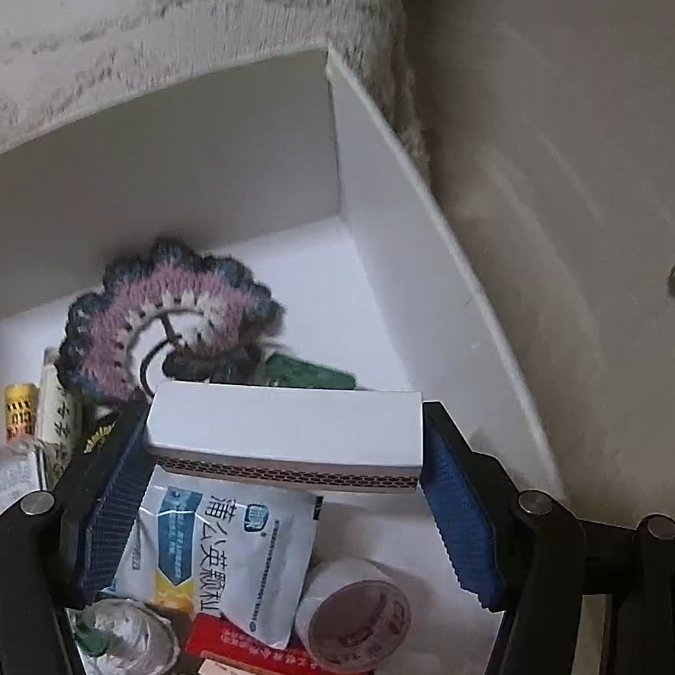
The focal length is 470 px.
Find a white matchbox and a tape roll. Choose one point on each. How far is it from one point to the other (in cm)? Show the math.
White matchbox: pixel (283, 425), depth: about 10.1 cm
Tape roll: pixel (355, 615), depth: about 12.8 cm
Gap across the image: about 8.2 cm
Depth gap = 12.8 - 10.1 = 2.7 cm
Straight-line distance = sqrt(gap across the image^2 + depth gap^2) = sqrt(8.2^2 + 2.7^2) = 8.6 cm
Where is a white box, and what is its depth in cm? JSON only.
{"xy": [100, 192], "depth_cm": 19.2}
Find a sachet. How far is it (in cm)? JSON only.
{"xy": [237, 558], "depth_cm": 13.7}
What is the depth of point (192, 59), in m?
0.21
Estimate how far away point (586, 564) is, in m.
0.06
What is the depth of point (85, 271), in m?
0.23
